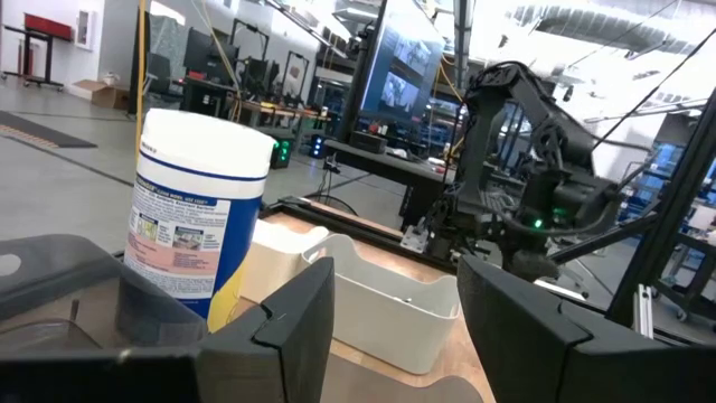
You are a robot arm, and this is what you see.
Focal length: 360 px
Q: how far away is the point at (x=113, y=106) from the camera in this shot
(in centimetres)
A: 494.7 cm
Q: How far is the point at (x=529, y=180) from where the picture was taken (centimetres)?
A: 55.4 cm
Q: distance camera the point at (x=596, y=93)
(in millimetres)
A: 4823 mm
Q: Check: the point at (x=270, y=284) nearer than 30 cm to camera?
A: No
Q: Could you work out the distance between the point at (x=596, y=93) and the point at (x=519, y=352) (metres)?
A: 5.895 m
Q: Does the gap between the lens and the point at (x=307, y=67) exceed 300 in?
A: No
